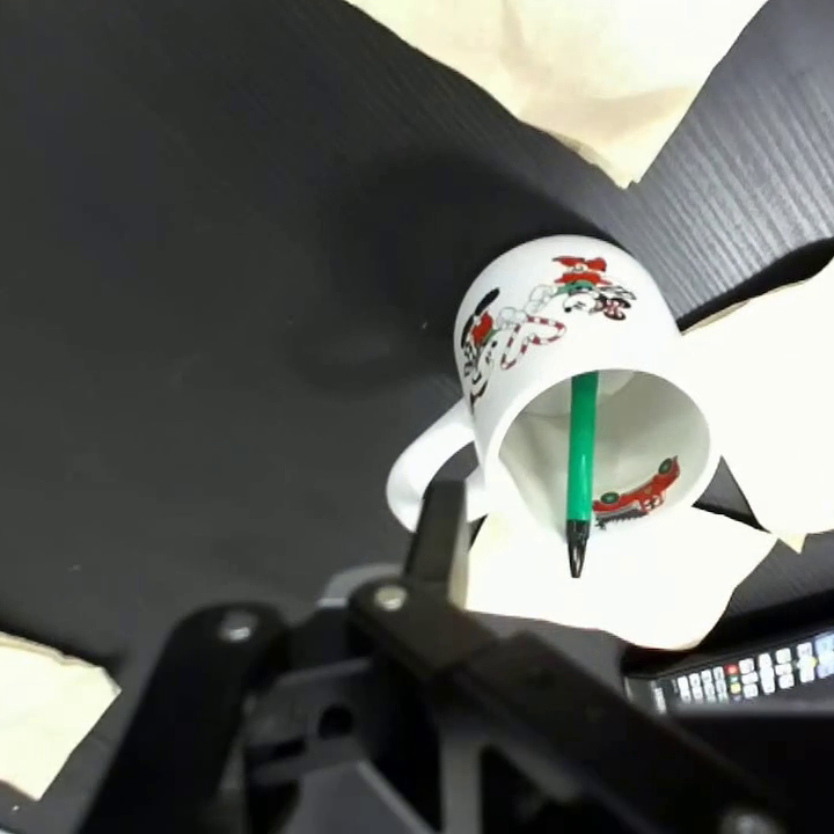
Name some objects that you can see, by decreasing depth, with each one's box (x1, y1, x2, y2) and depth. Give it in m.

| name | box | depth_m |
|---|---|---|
| beige paper napkin | [449, 509, 776, 650] | 0.505 |
| small red toy car | [592, 456, 680, 528] | 0.354 |
| green pen | [565, 372, 599, 578] | 0.351 |
| beige paper napkin | [348, 0, 766, 188] | 0.342 |
| white mug | [387, 235, 719, 536] | 0.320 |

